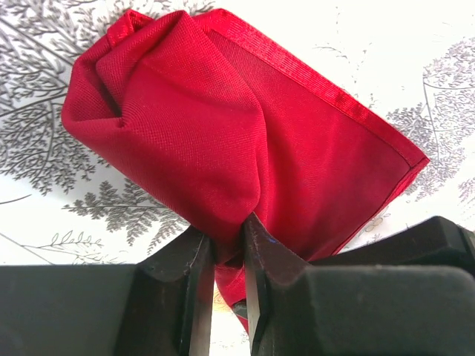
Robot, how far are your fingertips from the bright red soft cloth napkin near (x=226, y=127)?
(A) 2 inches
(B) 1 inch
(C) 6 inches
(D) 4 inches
A
